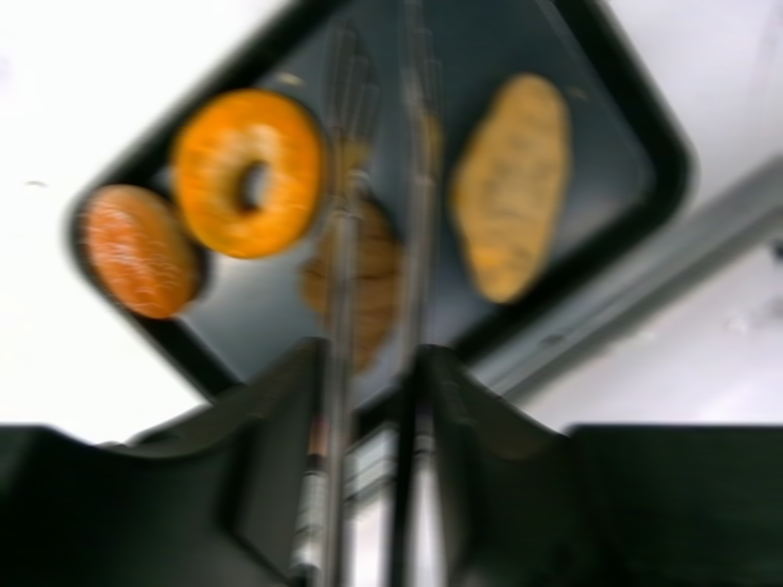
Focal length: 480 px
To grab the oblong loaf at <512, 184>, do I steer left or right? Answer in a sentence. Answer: Relative to my fingers, the oblong loaf at <512, 184> is on my right.
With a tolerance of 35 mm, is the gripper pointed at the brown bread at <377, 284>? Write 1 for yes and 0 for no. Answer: 0
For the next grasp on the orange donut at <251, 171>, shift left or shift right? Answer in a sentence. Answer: Measured against the claw, the orange donut at <251, 171> lies left.
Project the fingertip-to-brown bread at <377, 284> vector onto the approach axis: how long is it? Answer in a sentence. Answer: In the pointing direction, the distance still to close between the jaws and the brown bread at <377, 284> is 99 mm.
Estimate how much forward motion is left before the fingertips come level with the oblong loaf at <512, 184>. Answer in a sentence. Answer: Moving straight along its axis, the tool tip reaches the level of the oblong loaf at <512, 184> after 142 mm.
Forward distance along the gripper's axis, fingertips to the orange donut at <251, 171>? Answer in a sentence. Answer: The forward offset of the orange donut at <251, 171> from the gripper's fingertips along the gripper's pointing direction is 170 mm.
